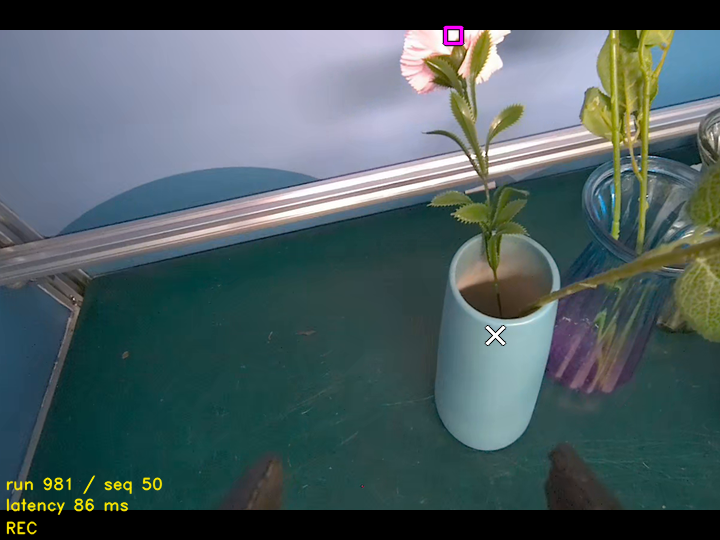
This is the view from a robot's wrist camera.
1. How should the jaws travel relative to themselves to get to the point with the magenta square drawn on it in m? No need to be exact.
0.02 to the right, 0.07 up and 0.21 forward
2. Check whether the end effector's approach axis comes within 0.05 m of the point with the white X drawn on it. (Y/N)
N
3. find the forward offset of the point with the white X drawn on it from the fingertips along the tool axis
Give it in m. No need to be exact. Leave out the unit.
0.15
